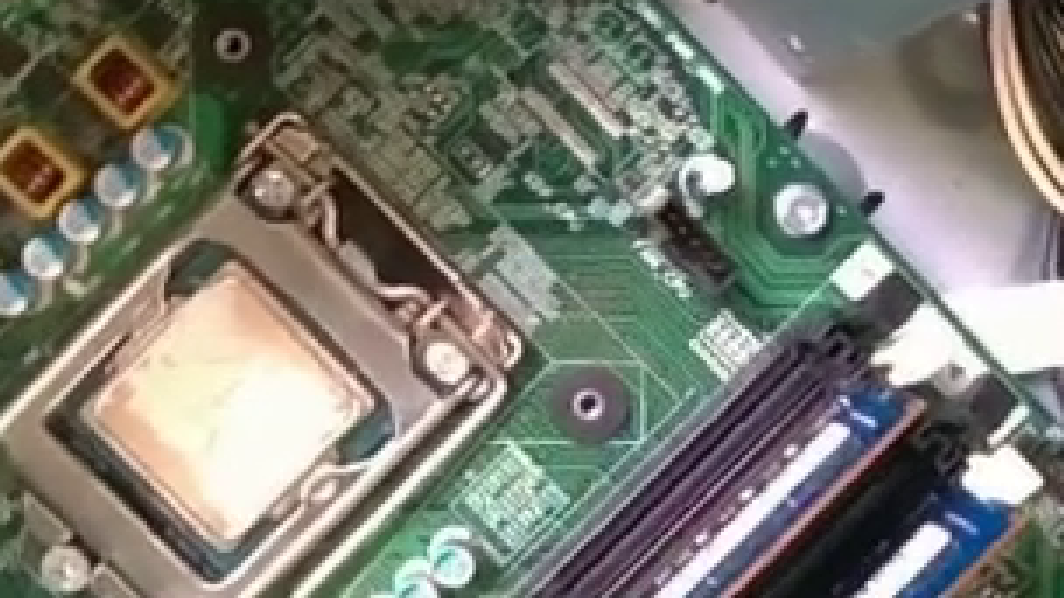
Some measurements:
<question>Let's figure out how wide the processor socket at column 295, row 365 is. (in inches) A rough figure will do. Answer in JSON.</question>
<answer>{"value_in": 3}</answer>
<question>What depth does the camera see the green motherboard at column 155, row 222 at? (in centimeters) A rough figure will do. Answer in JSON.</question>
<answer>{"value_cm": 20}</answer>
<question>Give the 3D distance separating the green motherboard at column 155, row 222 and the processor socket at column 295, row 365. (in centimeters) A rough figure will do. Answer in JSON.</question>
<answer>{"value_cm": 3}</answer>
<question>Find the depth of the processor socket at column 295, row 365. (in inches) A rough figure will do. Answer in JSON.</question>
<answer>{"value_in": 8}</answer>
